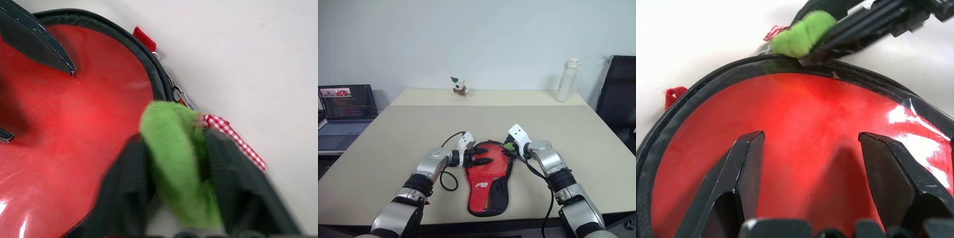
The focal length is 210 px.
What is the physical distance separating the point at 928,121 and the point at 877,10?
74 millimetres

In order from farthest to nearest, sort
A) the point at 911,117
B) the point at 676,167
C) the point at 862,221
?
the point at 911,117 → the point at 676,167 → the point at 862,221

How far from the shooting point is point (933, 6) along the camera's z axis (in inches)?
3.79

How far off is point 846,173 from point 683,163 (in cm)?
8.1

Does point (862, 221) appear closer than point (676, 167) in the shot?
Yes

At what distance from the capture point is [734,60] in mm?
159

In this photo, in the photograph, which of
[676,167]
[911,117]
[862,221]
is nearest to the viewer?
[862,221]

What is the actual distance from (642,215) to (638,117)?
5.9 centimetres

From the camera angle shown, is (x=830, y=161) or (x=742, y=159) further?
(x=830, y=161)

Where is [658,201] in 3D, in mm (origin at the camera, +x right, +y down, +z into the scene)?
(-59, 36, 86)

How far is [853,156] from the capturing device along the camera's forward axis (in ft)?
0.38

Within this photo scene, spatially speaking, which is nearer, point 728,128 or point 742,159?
point 742,159

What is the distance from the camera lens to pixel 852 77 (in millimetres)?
138

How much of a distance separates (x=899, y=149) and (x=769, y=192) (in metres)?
0.06

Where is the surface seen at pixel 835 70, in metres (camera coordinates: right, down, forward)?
(0.028, -0.033, 0.140)

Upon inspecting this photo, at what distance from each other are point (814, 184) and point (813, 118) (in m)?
0.04

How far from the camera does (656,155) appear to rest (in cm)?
9.5

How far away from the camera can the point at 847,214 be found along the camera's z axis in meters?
0.09

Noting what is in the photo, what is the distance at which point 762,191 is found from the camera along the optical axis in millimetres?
96

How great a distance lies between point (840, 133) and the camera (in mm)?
122

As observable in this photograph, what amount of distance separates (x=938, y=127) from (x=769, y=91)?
10.7 cm

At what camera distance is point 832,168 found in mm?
108

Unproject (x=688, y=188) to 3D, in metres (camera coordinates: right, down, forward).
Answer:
(-0.047, 0.031, 0.089)
